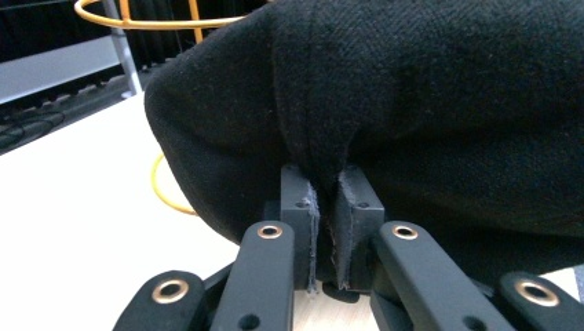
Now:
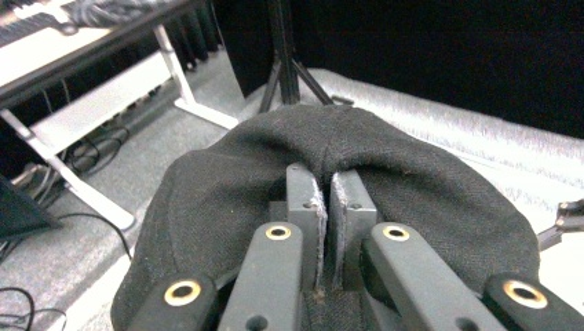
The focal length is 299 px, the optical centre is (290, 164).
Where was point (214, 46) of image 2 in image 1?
[172, 53]
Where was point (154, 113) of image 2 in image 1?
[98, 103]
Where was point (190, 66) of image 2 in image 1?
[145, 68]
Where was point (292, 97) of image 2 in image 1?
hidden
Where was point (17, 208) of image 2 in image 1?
out of view
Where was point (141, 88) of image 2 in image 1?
[84, 67]
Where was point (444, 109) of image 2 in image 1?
hidden
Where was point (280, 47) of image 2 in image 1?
hidden
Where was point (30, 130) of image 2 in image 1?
out of view
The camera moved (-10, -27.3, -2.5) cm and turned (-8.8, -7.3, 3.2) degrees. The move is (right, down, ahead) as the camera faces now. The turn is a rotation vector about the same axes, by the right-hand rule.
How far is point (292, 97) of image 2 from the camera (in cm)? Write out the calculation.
In image 1: hidden, so can't triangulate
Depth by eye ≈ 171.3 cm
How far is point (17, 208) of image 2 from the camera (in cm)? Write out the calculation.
In image 1: out of view, so can't triangulate
Depth by eye ≈ 108.7 cm
